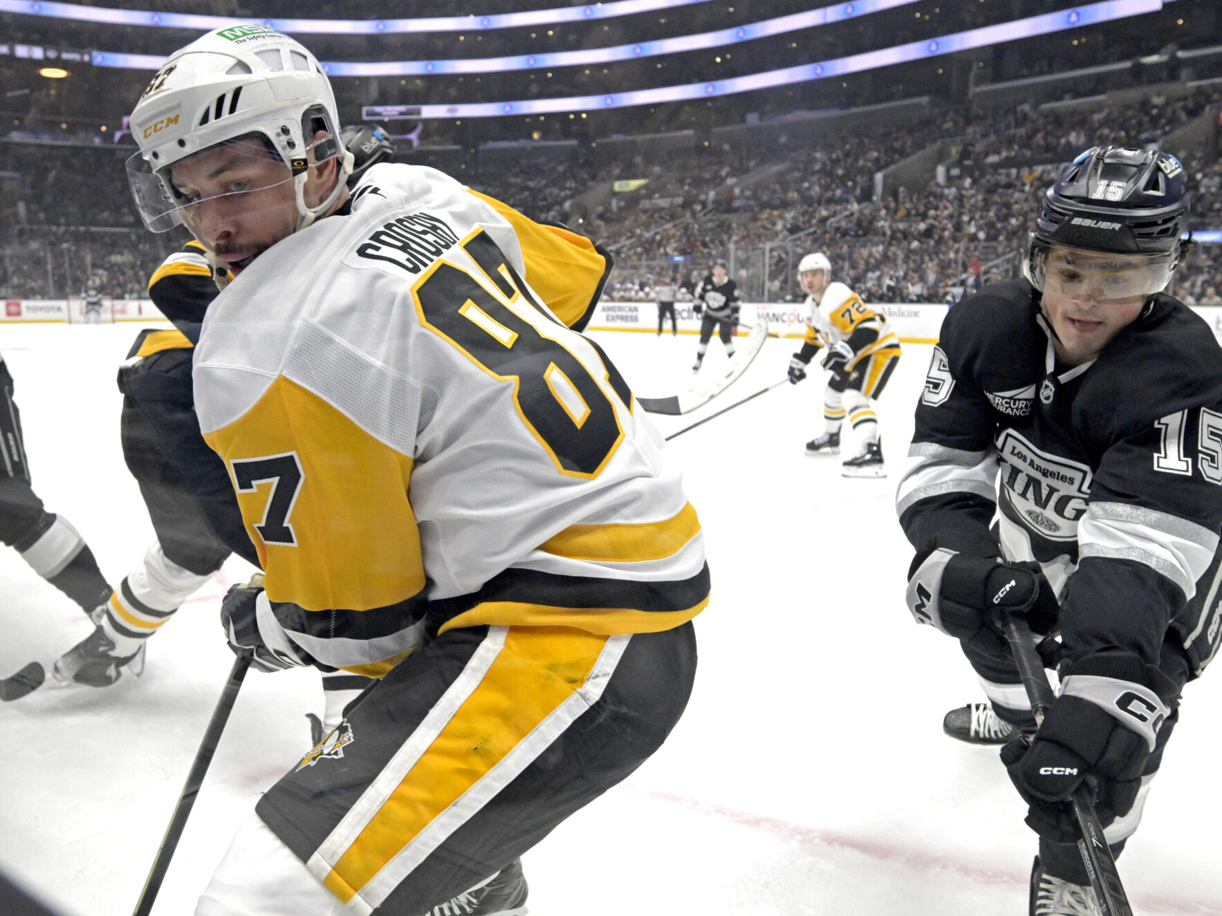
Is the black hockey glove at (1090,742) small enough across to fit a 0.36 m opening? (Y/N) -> Y
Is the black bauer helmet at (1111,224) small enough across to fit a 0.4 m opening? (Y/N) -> Y
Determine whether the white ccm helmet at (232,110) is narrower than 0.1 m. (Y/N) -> N
